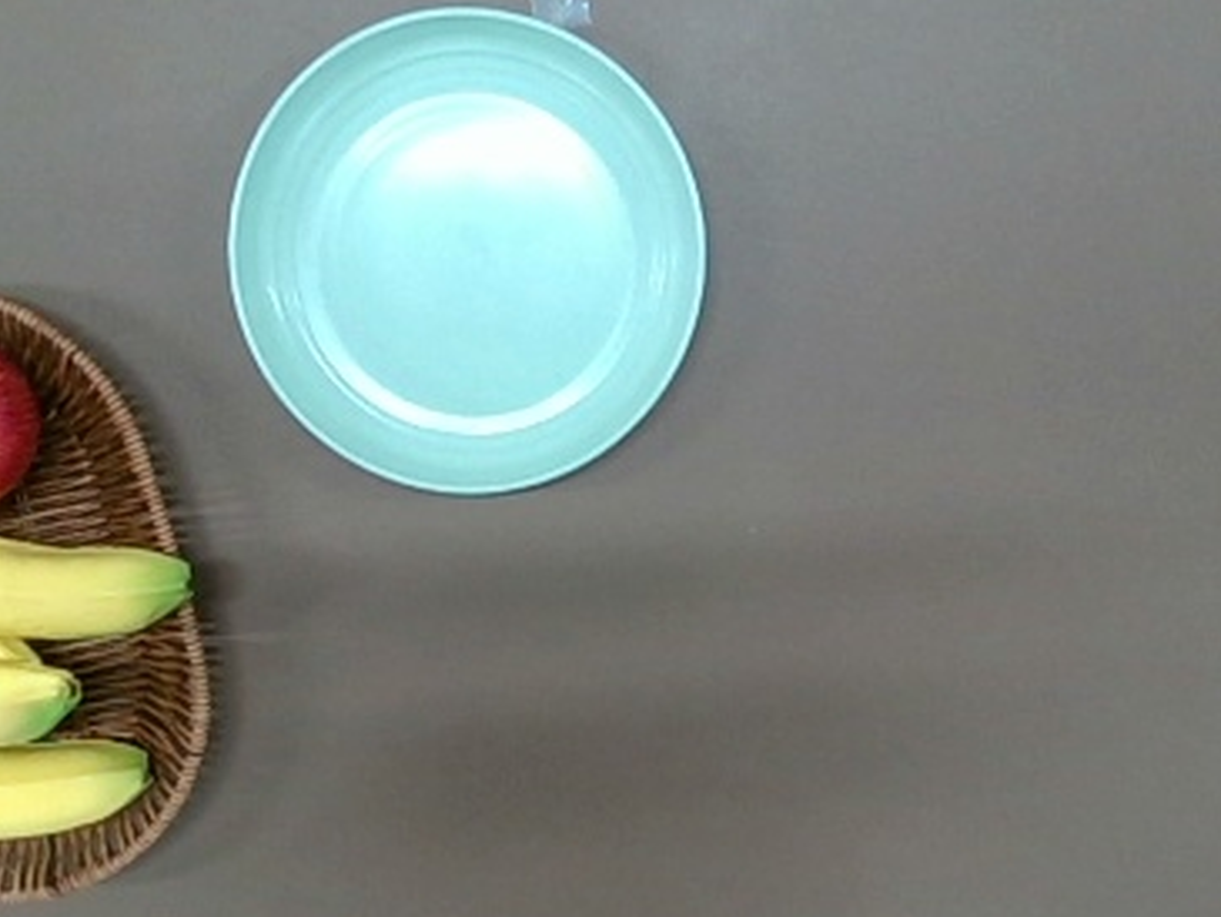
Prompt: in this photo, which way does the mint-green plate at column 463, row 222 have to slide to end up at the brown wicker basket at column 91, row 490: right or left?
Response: left

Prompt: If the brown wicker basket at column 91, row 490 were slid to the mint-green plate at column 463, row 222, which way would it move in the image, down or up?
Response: up

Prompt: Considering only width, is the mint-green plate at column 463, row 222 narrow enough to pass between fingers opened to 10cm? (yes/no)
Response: no

